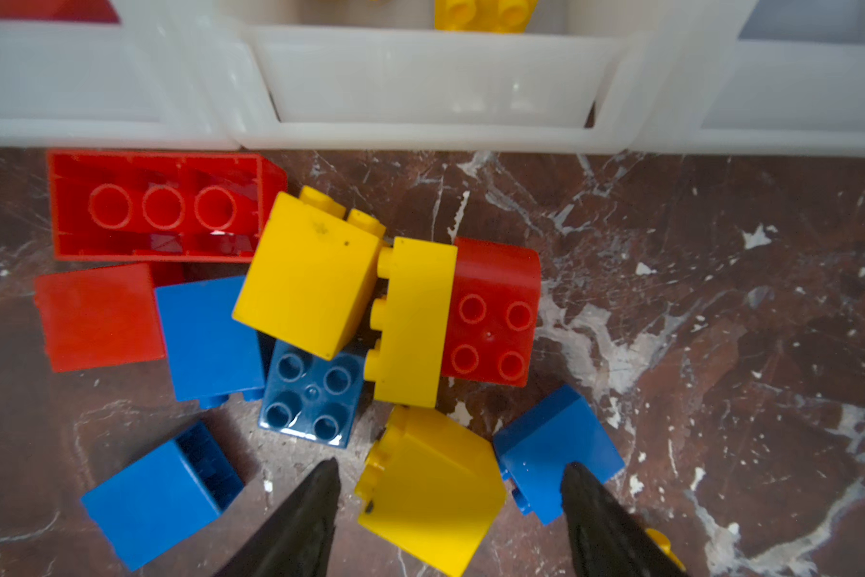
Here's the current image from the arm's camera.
### Pulling the blue lego at (174,491) toward the side edge of the photo it's closest to: right or left?
Left.

### With x increasing to the right across the image, is the x-coordinate of the small yellow lego at (430,489) less than that of the blue lego at (174,491)?
No.

### If a tool sits on the right side of the blue brick at (312,387) in the camera's view and pushes it sideways, will the blue brick at (312,387) move away from the gripper?
Yes.

